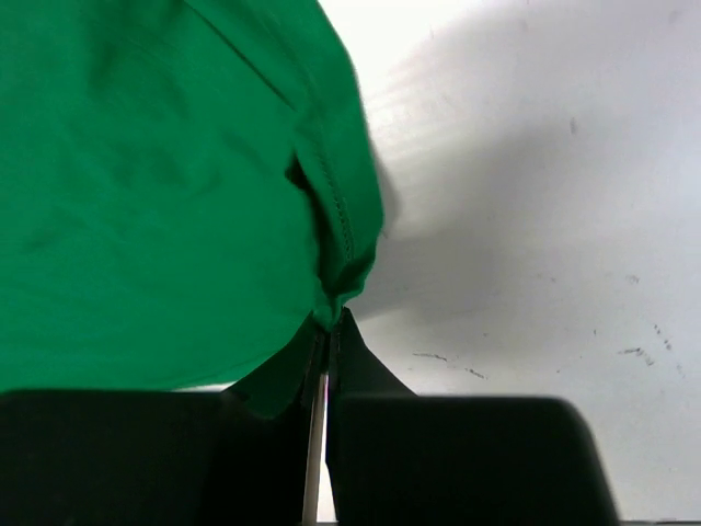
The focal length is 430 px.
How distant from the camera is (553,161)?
0.477ft

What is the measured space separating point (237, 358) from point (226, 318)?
2.5 centimetres

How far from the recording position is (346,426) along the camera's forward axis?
3.3 centimetres

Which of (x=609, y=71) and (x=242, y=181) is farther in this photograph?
(x=242, y=181)

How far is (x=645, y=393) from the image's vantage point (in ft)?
0.625

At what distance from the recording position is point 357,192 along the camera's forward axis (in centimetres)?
16.2

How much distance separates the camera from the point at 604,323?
0.176 m

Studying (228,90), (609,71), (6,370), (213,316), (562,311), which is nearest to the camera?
(609,71)

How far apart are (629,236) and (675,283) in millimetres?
28

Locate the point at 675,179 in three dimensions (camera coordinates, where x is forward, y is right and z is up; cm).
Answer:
(14.1, 10.8, 3.0)

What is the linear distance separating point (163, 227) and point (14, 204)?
0.071 metres

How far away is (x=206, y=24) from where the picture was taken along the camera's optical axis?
5.57 inches

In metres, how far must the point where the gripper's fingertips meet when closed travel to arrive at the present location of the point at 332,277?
0.033

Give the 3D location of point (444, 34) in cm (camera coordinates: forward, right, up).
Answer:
(13.1, 2.9, 7.3)

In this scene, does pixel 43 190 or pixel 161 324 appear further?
pixel 161 324

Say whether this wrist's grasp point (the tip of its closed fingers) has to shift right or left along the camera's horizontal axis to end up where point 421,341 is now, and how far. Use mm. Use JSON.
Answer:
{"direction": "right", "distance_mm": 39}

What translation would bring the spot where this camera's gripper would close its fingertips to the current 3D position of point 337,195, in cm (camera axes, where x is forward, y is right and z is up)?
(1.1, 0.1, 4.4)

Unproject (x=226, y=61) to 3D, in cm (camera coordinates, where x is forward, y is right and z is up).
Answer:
(14.7, -4.3, 7.2)

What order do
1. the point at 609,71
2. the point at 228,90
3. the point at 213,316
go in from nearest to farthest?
1. the point at 609,71
2. the point at 228,90
3. the point at 213,316

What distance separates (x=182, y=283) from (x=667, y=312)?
20.6 centimetres

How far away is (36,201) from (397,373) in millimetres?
183

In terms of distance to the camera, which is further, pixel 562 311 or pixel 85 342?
pixel 85 342

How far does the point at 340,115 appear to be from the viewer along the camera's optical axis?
0.148 m

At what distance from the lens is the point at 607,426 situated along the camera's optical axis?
0.673ft

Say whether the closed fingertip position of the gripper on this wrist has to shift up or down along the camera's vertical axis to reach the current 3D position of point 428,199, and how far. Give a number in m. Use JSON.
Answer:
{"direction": "up", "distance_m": 0.043}

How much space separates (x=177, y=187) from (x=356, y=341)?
10.9 centimetres

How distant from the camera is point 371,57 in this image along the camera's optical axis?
13.9 cm
